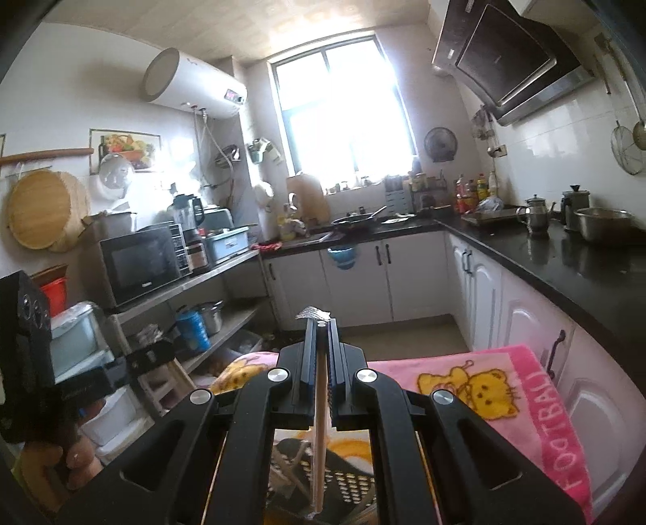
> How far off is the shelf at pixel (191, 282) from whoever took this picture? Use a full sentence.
The shelf at pixel (191, 282) appears at a camera distance of 108.2 cm.
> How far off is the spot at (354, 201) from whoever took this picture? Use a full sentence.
The spot at (354, 201) appears at a camera distance of 206.4 cm.
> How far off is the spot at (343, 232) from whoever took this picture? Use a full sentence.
The spot at (343, 232) appears at a camera distance of 166.2 cm.
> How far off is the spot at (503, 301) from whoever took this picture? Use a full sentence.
The spot at (503, 301) appears at a camera distance of 65.1 cm.
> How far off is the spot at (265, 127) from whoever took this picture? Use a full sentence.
The spot at (265, 127) appears at a camera distance of 205.3 cm.
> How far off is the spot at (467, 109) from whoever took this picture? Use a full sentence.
The spot at (467, 109) appears at a camera distance of 151.6 cm.
